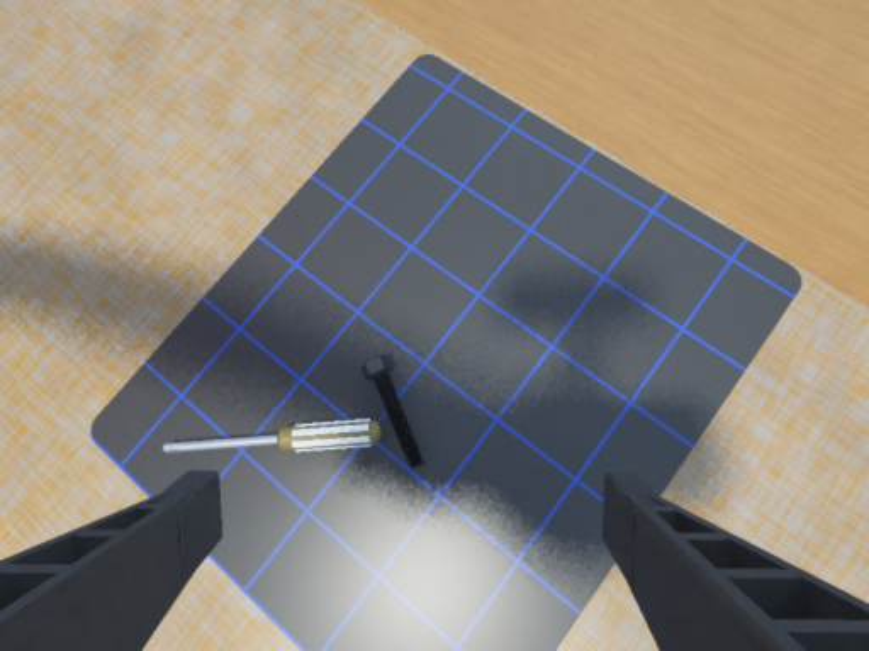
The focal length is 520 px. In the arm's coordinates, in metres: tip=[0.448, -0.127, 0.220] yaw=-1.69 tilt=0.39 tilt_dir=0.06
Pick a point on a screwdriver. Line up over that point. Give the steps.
Screwdriver: at (297, 438)
Going straight down, the gripper lands at: (447, 484)
Error right in the image ≈ -0.081 m
Error up in the image ≈ 0.024 m
Image right, in the arm's axes = (cos(yaw), sin(yaw)) = (cos(-1.69), sin(-1.69)) = (-0.119, -0.993)
Image up, in the arm's axes = (-sin(yaw), cos(yaw)) = (0.993, -0.119)
Move = error right · image right + error up · image up = -0.081 · (-0.119, -0.993) + 0.024 · (0.993, -0.119) = (0.033, 0.078) m
Target = tip + move = (0.448, -0.127) + (0.033, 0.078) = (0.481, -0.049) m
Distance to move = √(0.033² + 0.078²) = 0.085 m
Lined up before the move (within 0.02 m)? 0.085 ≥ 0.02, so no
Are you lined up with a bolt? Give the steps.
Bolt: at (392, 407)
Going straight down, the gripper lands at: (447, 484)
Error right in the image ≈ -0.029 m
Error up in the image ≈ 0.042 m
Image right, in the arm's axes = (cos(yaw), sin(yaw)) = (cos(-1.69), sin(-1.69)) = (-0.119, -0.993)
Image up, in the arm's axes = (-sin(yaw), cos(yaw)) = (0.993, -0.119)
Move = error right · image right + error up · image up = -0.029 · (-0.119, -0.993) + 0.042 · (0.993, -0.119) = (0.045, 0.024) m
Target = tip + move = (0.448, -0.127) + (0.045, 0.024) = (0.493, -0.103) m
Distance to move = √(0.045² + 0.024²) = 0.051 m
Lined up (within 0.02 m)? 0.051 ≥ 0.02, so no
